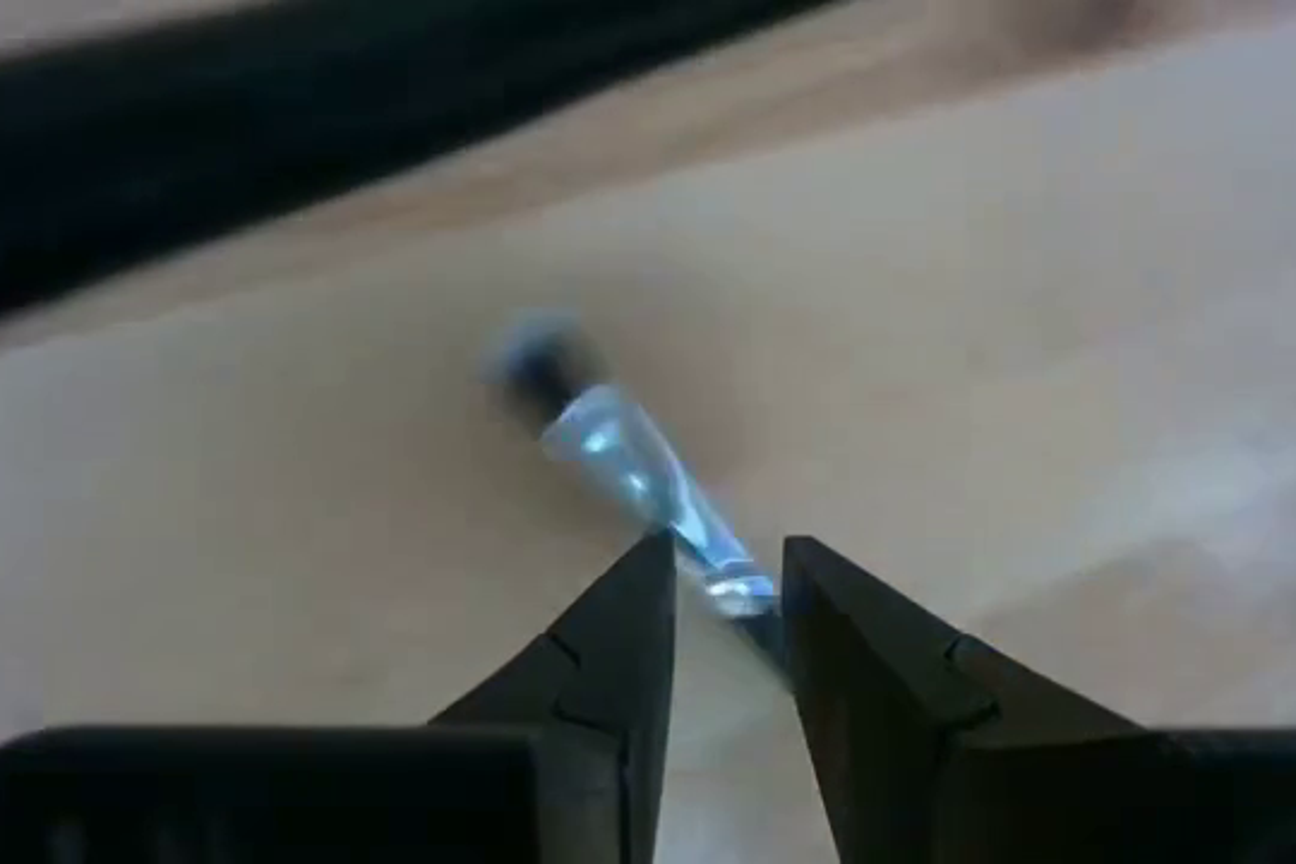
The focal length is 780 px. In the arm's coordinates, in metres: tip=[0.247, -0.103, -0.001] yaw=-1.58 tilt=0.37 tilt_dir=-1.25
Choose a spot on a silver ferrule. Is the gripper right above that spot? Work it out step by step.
Silver ferrule: pixel (601, 435)
Spot straight below the gripper: (692, 537)
Offset right in the image ≈ -0.015 m
Offset up in the image ≈ 0.018 m
Image right, in the arm's axes = (cos(yaw), sin(yaw)) = (cos(-1.58), sin(-1.58)) = (-0.009, -1.000)
Image up, in the arm's axes = (-sin(yaw), cos(yaw)) = (1.000, -0.009)
Move = offset right * image right + offset up * image up = -0.015 * (-0.009, -1.000) + 0.018 * (1.000, -0.009) = (0.018, 0.015) m
New position = tip + move = (0.247, -0.103) + (0.018, 0.015) = (0.265, -0.088) m
Distance to move = sqrt(0.018^2 + 0.015^2) = 0.023 m
Lined up (within 0.02 m)? 0.023 >= 0.02, so no
